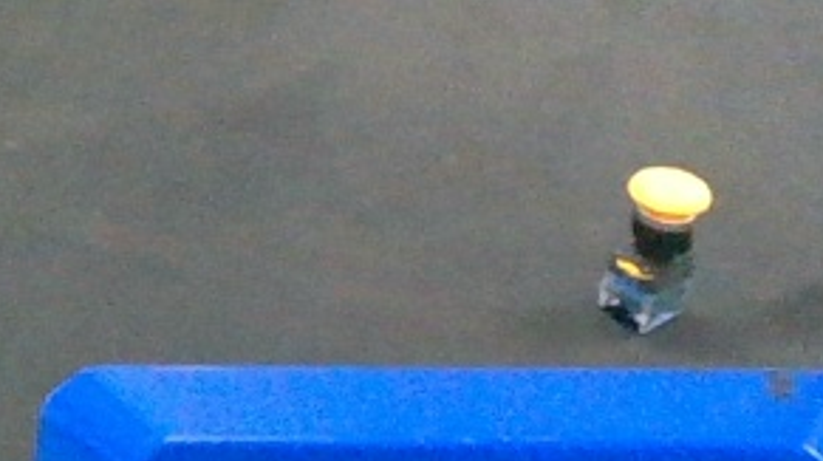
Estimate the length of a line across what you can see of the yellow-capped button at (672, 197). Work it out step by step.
True size: about 3.8 cm
Endpoints: (632, 197), (711, 197)
Size in the image = 711 - 632 = 79 px
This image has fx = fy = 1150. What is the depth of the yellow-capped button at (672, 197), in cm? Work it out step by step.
Depth = focal length * true size / size in the image = 1150 * 3.8 / 79 = 55.3 cm
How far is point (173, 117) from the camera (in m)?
0.78
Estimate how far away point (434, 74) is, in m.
0.86
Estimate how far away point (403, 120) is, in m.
0.80
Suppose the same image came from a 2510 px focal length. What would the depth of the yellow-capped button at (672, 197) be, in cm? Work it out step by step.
Depth = focal length * true size / size in the image = 2510 * 3.8 / 79 = 120.7 cm
